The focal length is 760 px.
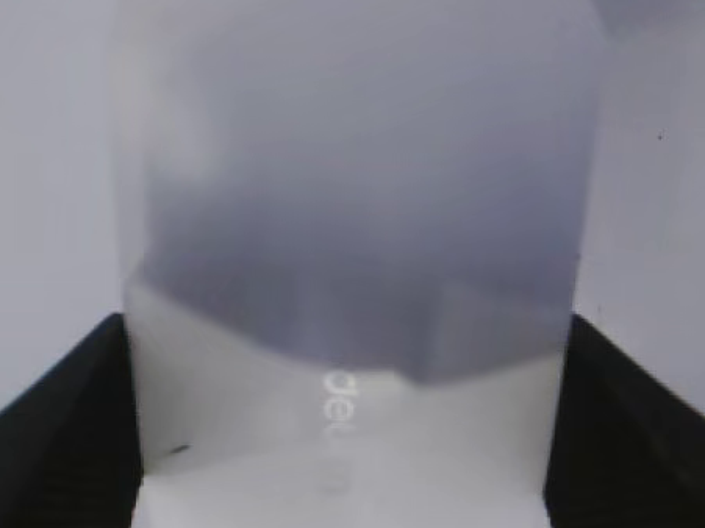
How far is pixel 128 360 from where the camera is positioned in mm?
107

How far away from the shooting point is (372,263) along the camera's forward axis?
0.335 feet

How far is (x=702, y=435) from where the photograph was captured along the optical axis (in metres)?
0.085

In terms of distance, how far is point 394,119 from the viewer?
0.096 metres

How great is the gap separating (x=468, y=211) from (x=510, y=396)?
0.029m

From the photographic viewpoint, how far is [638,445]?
0.273 feet

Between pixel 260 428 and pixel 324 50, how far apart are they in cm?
5.5

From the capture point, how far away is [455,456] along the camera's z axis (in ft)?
0.379

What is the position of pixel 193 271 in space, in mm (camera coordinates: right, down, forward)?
(-21, 1, 103)

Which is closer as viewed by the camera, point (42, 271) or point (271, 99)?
point (271, 99)

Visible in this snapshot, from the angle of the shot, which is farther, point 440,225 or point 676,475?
point 440,225

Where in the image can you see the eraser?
(350, 166)

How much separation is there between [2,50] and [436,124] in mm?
191

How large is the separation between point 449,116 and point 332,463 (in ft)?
0.177

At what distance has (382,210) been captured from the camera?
9.9 centimetres

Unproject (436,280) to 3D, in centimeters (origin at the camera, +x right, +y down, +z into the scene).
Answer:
(1.1, 0.2, 10.3)

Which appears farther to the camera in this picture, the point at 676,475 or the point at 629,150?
the point at 629,150

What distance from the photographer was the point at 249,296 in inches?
4.10
